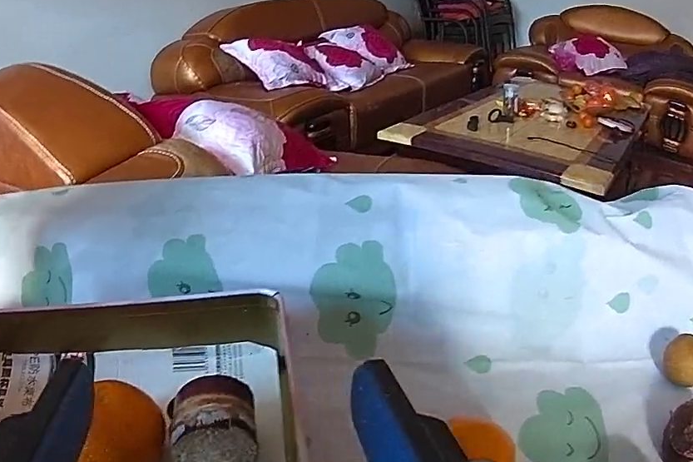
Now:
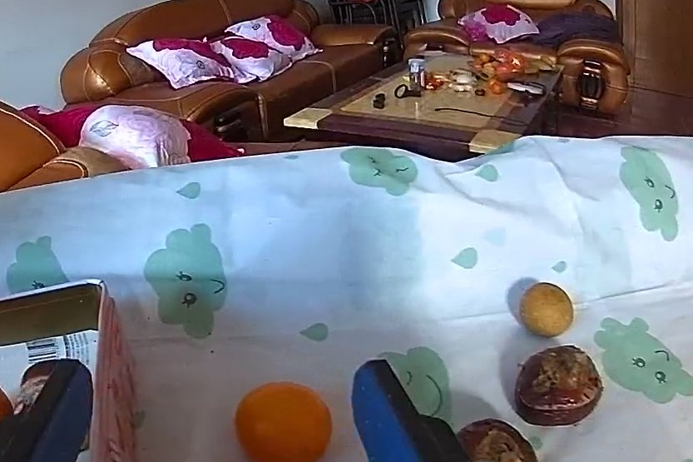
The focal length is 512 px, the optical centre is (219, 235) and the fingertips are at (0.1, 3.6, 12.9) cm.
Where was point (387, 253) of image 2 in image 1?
[551, 290]
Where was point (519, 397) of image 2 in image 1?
[669, 443]
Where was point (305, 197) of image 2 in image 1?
[480, 225]
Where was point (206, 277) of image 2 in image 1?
[376, 297]
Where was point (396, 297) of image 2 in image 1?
[553, 335]
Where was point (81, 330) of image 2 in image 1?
[236, 341]
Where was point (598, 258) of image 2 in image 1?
out of view
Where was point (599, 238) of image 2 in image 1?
out of view
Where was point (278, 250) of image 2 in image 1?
[451, 276]
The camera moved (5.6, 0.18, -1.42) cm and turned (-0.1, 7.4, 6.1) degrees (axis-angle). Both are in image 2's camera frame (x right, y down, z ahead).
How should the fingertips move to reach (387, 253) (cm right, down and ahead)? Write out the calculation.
Match in image 1: (551, 290)
Lens distortion: too large to triangulate
Estimated depth: about 25.7 cm
Right of the camera: about 8.7 cm
Down from the camera: about 0.9 cm
From the fingertips = (right, down, depth) - fingertips = (8.7, 0.9, 25.7) - (0.1, 3.6, 12.9) = (8.6, -2.7, 12.8) cm
If I closed now, would that point be between the fingertips? no
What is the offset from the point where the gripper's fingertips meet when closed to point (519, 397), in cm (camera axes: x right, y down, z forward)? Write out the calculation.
Match in image 1: (669, 443)
Lens distortion: too large to triangulate
Estimated depth: about 17.8 cm
Right of the camera: about 12.4 cm
Down from the camera: about 6.7 cm
From the fingertips = (right, down, depth) - fingertips = (12.4, 6.7, 17.8) - (0.1, 3.6, 12.9) = (12.3, 3.1, 4.9) cm
If I closed now, would that point be between the fingertips? no
